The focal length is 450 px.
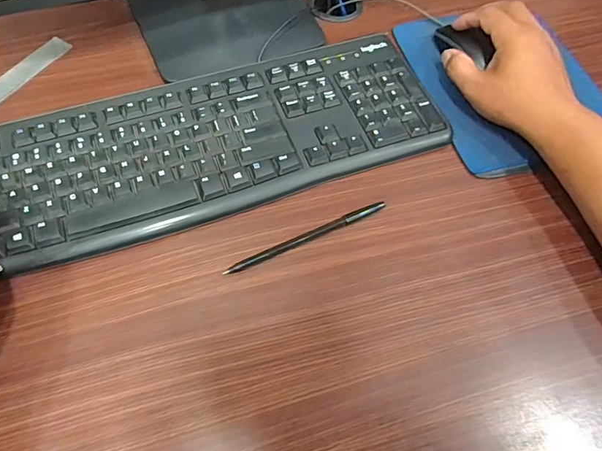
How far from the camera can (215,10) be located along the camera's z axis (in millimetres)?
486

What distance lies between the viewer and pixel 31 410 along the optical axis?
301 millimetres

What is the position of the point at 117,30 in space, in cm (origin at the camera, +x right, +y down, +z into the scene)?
(-21.0, -22.3, 47.2)

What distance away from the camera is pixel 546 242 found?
413mm

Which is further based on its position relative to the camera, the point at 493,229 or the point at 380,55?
the point at 380,55

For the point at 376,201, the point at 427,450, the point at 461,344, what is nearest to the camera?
the point at 427,450

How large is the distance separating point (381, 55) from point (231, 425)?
1.223 feet

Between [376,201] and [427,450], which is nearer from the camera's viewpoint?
[427,450]

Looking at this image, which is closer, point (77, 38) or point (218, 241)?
point (218, 241)

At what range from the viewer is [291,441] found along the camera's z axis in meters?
0.316

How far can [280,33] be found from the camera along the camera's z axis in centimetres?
47.7

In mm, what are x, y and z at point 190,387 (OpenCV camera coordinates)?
(-80, 115, 320)

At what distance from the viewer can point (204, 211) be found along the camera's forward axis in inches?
14.72

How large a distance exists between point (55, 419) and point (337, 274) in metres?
0.230

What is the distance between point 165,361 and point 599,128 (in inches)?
15.63

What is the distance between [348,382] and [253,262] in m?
0.114

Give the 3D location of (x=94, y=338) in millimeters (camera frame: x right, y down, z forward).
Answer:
(-157, 85, 328)

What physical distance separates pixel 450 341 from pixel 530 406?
6.4cm

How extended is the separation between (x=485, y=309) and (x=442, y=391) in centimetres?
7.6

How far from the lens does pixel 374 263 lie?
38.0cm

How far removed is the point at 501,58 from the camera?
0.422 m

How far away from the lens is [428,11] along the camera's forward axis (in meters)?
0.539

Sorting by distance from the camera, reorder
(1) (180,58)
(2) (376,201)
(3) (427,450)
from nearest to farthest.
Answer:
(3) (427,450)
(2) (376,201)
(1) (180,58)
